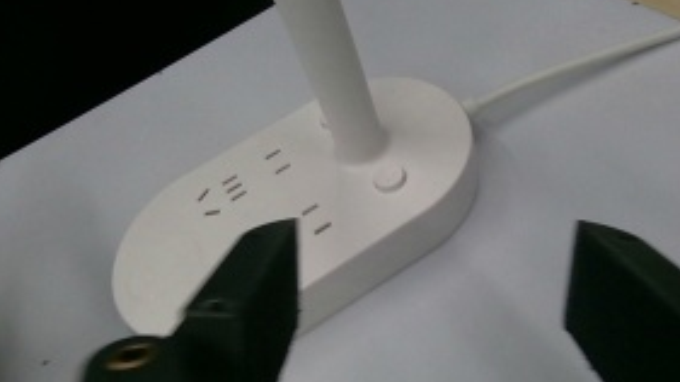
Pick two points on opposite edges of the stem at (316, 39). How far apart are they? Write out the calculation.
Real span ≈ 2.1 cm
Edge pixels: (296, 48), (347, 26)
Span in pixels = sqrt((347 - 296)^2 + (48 - 26)^2) = 56 px
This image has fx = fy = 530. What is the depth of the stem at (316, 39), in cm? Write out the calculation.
Distance from the camera = focal length * real span / span in pixels = 530 * 2.1 / 56 = 19.9 cm
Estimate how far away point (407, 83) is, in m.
0.273
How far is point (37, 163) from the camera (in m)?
0.362
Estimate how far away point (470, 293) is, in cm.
22.7
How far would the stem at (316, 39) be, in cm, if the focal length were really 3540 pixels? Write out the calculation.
Distance from the camera = focal length * real span / span in pixels = 3540 * 2.1 / 56 = 132.8 cm
